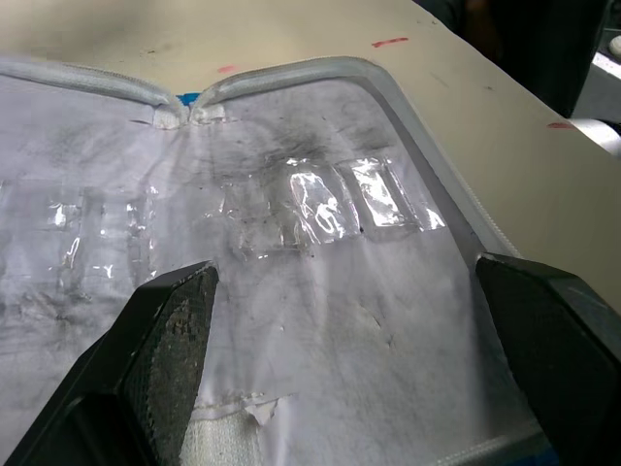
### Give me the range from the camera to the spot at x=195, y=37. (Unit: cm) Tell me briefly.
Roughly 21.3 cm from the viewpoint.

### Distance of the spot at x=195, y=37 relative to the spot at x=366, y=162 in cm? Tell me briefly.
Looks like 14.7 cm.

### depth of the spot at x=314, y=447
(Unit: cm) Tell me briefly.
7.7 cm, roughly.

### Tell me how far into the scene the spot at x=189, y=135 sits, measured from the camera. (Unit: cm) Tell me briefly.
14.2 cm, roughly.

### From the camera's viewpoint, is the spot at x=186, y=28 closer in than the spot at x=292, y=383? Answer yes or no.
no

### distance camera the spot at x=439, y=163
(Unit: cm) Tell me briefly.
Around 12.9 cm.

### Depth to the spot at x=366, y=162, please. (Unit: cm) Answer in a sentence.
It's roughly 12.8 cm from the lens.

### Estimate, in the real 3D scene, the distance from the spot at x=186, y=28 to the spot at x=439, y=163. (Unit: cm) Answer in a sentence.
It's about 17.6 cm.

